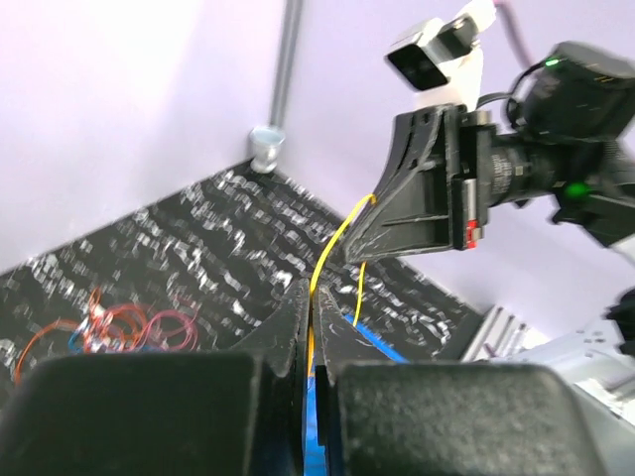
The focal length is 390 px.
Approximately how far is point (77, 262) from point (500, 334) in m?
0.906

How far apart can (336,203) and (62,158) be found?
623 mm

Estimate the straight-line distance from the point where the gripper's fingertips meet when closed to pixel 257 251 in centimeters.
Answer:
74.0

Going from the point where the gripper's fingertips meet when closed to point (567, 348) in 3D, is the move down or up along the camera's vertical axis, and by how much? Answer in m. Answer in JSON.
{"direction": "down", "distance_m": 0.127}

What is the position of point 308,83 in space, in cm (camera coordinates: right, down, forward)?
(-2.7, -38.8, 94.8)

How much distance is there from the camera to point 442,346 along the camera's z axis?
81.1 centimetres

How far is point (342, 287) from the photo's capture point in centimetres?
85.8

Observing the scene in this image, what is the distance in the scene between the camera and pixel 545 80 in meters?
0.275

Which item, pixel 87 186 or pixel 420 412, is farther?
pixel 87 186

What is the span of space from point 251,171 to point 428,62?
33.16 inches

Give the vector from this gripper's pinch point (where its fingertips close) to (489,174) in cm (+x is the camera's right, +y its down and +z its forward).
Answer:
(12.0, -6.6, 11.8)

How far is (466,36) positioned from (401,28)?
0.568 metres

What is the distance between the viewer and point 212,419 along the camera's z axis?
38mm

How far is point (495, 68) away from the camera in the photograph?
2.227 feet

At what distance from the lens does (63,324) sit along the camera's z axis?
667 mm

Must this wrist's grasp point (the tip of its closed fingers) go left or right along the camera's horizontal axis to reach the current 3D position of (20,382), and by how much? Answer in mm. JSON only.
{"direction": "left", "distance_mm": 23}

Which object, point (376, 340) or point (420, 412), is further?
point (376, 340)

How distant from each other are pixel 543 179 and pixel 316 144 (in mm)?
773

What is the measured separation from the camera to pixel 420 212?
0.277 meters

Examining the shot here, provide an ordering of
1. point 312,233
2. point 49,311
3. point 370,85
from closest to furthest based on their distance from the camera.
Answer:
point 49,311, point 370,85, point 312,233

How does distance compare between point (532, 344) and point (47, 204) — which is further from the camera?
point (532, 344)

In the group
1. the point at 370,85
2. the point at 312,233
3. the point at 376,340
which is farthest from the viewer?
the point at 312,233

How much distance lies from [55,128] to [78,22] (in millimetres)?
171

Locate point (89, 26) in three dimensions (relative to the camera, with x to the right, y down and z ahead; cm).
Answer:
(-34.5, -32.4, 57.5)

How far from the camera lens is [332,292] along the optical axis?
844 mm

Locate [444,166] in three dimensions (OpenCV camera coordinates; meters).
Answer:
(0.087, -0.052, 0.268)

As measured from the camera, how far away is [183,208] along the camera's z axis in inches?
36.03
